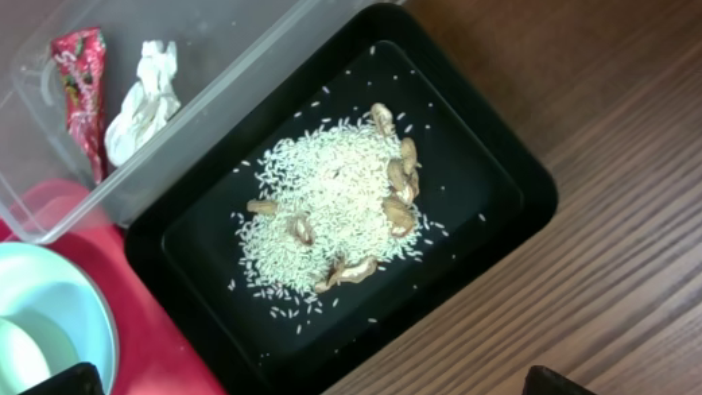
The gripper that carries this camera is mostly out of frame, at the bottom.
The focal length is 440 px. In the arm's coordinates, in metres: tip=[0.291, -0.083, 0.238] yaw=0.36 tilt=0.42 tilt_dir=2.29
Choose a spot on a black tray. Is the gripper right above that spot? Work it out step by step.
Black tray: at (487, 188)
Going straight down, the gripper lands at: (361, 261)
Offset right in the image ≈ 0.090 m
Offset up in the image ≈ 0.057 m
Image right, in the arm's axes = (cos(yaw), sin(yaw)) = (cos(0.36), sin(0.36)) = (0.936, 0.352)
Image up, in the arm's axes = (-sin(yaw), cos(yaw)) = (-0.352, 0.936)
Move = offset right × image right + offset up × image up = 0.090 × (0.936, 0.352) + 0.057 × (-0.352, 0.936) = (0.064, 0.085) m
New position = tip + move = (0.291, -0.083) + (0.064, 0.085) = (0.355, 0.002) m
Distance to move = √(0.064² + 0.085²) = 0.106 m
Lined up (within 0.02 m)? 0.106 ≥ 0.02, so no
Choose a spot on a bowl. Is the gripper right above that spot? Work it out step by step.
Bowl: at (14, 282)
Going straight down, the gripper lands at: (361, 261)
Offset right in the image ≈ -0.309 m
Offset up in the image ≈ -0.028 m
Image right, in the arm's axes = (cos(yaw), sin(yaw)) = (cos(0.36), sin(0.36)) = (0.936, 0.352)
Image up, in the arm's axes = (-sin(yaw), cos(yaw)) = (-0.352, 0.936)
Move = offset right × image right + offset up × image up = -0.309 × (0.936, 0.352) + (-0.028) × (-0.352, 0.936) = (-0.279, -0.135) m
New position = tip + move = (0.291, -0.083) + (-0.279, -0.135) = (0.012, -0.218) m
Distance to move = √((-0.279)² + (-0.135)²) = 0.310 m
Lined up (within 0.02 m)? 0.310 ≥ 0.02, so no
